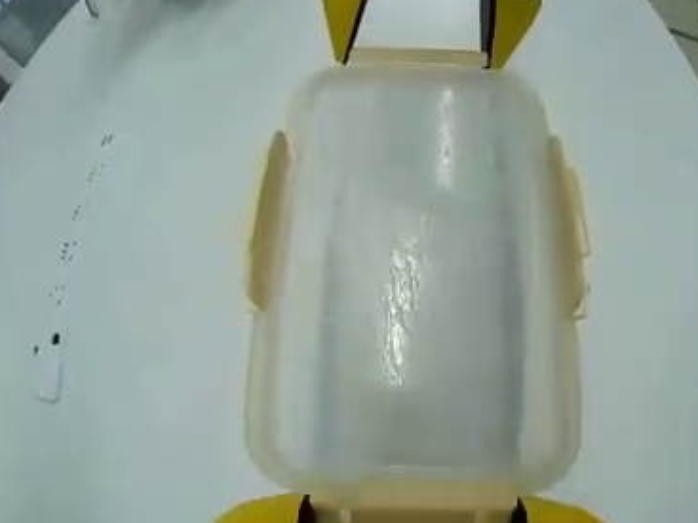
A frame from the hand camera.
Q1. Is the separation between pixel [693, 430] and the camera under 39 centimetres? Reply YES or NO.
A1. YES.

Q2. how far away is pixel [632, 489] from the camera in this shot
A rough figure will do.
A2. 16 centimetres.

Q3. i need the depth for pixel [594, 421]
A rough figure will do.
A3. 18 centimetres.

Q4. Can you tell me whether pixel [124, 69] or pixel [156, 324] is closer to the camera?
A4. Pixel [156, 324].

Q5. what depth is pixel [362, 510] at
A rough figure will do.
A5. 10 centimetres.

